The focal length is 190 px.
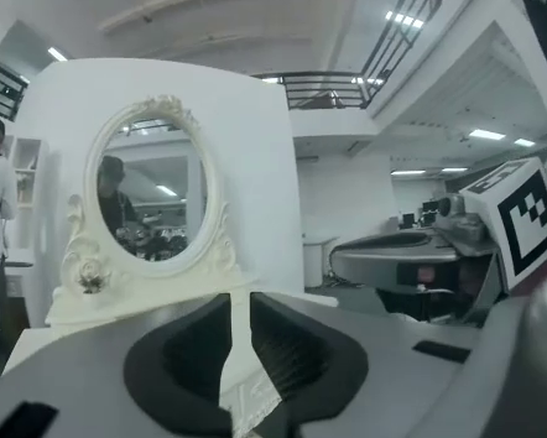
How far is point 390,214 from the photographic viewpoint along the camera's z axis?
13.042 feet

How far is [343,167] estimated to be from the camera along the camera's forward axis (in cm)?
389.2

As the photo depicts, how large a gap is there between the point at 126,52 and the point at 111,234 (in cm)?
579.9

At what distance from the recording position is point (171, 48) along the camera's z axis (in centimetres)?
321.5

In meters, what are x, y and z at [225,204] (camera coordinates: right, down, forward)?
(-0.212, -0.063, 0.815)

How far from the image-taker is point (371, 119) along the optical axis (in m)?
2.788

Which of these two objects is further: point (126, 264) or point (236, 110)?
point (236, 110)

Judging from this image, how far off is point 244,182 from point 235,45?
4.857 meters

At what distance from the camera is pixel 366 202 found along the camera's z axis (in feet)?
12.885

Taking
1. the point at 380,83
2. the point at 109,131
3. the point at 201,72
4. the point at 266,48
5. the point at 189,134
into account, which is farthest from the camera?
the point at 266,48

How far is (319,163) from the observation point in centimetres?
380.8

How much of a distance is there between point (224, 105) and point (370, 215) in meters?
3.771

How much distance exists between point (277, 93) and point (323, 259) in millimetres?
3011

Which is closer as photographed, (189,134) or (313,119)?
(189,134)

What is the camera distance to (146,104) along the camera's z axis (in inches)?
20.37

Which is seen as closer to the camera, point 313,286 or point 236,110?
point 236,110

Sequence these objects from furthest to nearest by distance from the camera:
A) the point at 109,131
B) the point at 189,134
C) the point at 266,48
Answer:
the point at 266,48 > the point at 189,134 > the point at 109,131

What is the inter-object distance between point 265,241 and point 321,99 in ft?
9.942

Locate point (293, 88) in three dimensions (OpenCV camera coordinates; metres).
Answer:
(0.441, -2.277, 2.894)

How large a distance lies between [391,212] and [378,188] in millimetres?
603

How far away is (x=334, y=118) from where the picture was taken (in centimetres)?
273.1

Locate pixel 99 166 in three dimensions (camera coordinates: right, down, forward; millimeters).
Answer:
(-544, -162, 420)

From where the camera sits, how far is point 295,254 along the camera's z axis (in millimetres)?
1133
